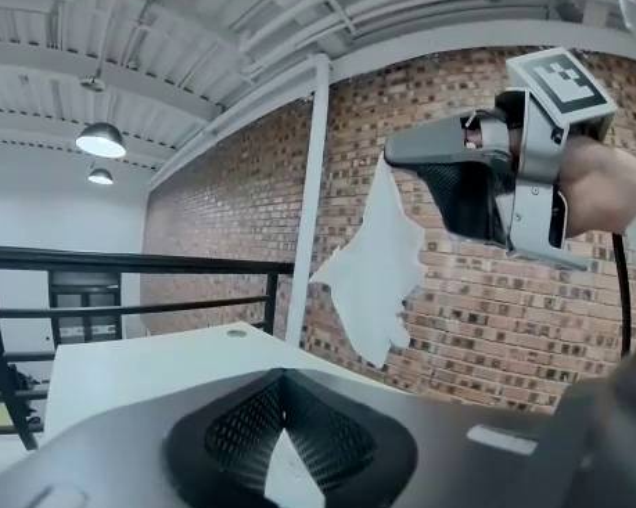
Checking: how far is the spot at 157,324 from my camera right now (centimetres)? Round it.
Somewhere near 331 cm.
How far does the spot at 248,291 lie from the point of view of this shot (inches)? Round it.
The camera is 68 in from the spot at 248,291.
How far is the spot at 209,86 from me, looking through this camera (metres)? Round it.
Around 1.98 m.
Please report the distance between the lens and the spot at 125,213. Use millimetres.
It's roughly 3963 mm from the lens.
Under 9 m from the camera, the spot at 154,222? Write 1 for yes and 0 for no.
1
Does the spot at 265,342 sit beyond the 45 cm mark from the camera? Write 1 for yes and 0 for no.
1
